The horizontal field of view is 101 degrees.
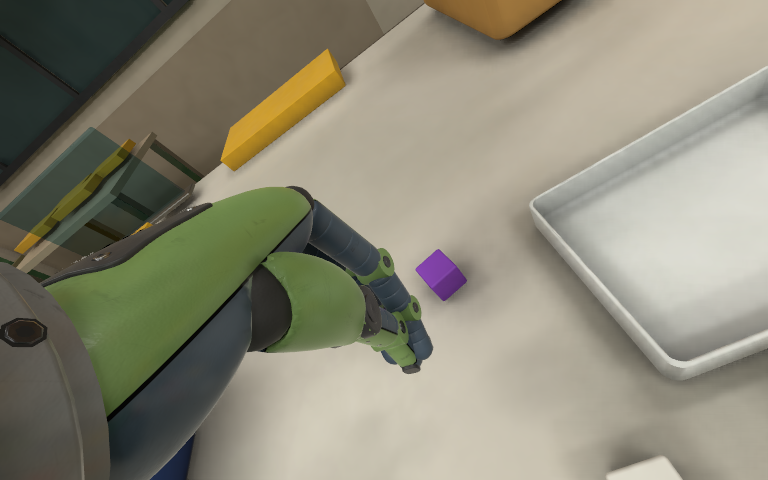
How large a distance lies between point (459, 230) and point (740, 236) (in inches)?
7.29

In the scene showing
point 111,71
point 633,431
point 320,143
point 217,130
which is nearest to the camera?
point 633,431

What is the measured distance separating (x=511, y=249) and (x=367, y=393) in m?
0.17

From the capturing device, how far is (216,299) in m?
0.06

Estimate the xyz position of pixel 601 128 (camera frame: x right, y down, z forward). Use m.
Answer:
(0.198, -0.102, 0.290)

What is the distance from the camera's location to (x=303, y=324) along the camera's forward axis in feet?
0.27

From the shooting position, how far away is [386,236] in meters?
0.36

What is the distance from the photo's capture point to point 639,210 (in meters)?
0.23

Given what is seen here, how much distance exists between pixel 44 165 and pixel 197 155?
1.36m

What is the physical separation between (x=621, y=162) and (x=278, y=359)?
365mm

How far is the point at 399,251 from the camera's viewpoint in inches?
13.33

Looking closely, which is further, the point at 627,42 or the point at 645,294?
the point at 627,42

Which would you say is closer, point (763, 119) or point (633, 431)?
point (633, 431)

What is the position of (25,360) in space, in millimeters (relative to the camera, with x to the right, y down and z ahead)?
(-41, 14, 36)

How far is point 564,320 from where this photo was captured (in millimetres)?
220

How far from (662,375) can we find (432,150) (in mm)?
310

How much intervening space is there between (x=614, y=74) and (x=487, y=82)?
148 millimetres

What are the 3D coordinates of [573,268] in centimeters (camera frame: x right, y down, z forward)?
(13.5, 2.0, 22.7)

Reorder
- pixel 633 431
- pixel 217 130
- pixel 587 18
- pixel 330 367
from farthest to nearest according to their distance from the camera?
pixel 217 130 → pixel 587 18 → pixel 330 367 → pixel 633 431

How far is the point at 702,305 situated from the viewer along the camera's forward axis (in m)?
0.18

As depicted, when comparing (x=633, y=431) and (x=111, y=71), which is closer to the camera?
(x=633, y=431)

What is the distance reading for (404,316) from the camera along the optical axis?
6.78 inches

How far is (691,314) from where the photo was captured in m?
0.18
